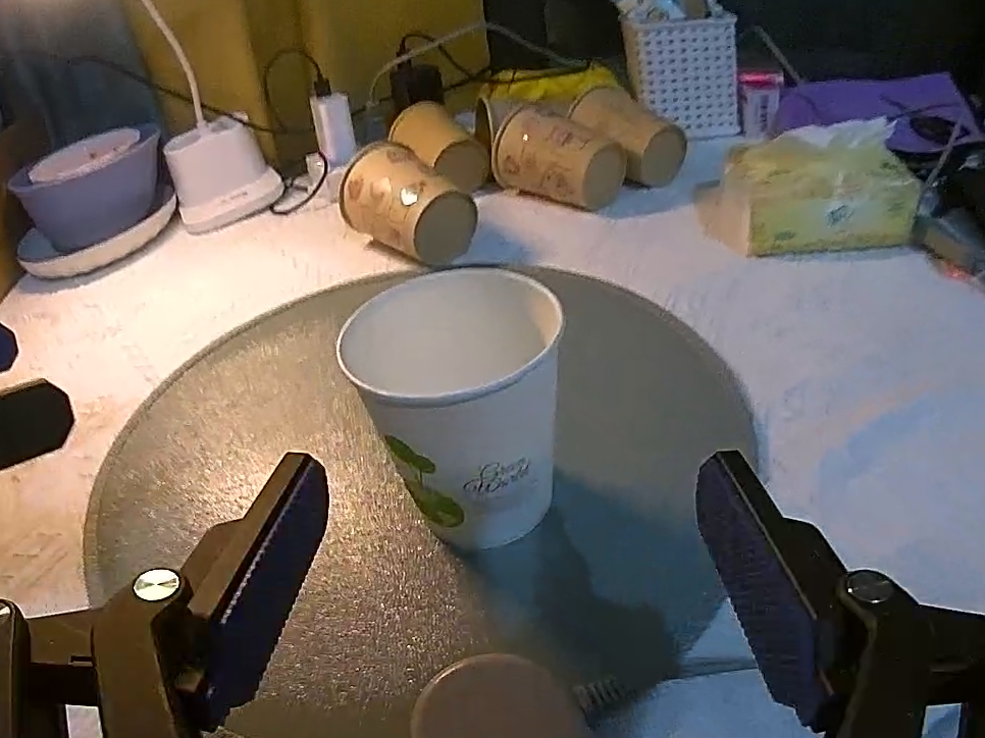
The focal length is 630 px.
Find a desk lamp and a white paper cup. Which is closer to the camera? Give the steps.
Desk lamp: pixel (216, 165), depth ≈ 54.0 cm
White paper cup: pixel (449, 358), depth ≈ 22.8 cm
Comparison: 22.8 < 54.0
Closer to the camera: white paper cup
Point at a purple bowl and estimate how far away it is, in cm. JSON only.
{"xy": [87, 207], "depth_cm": 45.6}
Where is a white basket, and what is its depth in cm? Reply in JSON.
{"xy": [681, 64], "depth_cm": 52.9}
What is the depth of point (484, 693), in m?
0.159
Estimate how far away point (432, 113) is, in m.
0.521
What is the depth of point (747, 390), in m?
0.276
